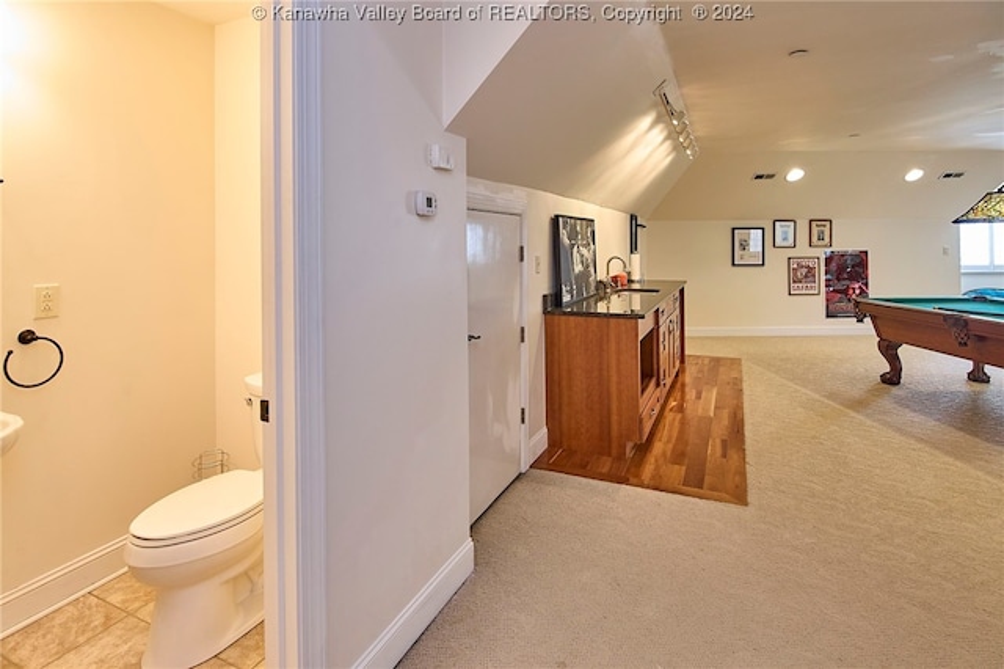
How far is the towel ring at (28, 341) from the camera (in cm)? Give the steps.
Edge pixels: (2, 360), (65, 360)
Real size ~ 21.7 cm
Size in the image = 65 - 2 = 63 px
Focal length ~ 550 px
Depth = focal length * real size / size in the image = 550 * 21.7 / 63 = 189.4 cm
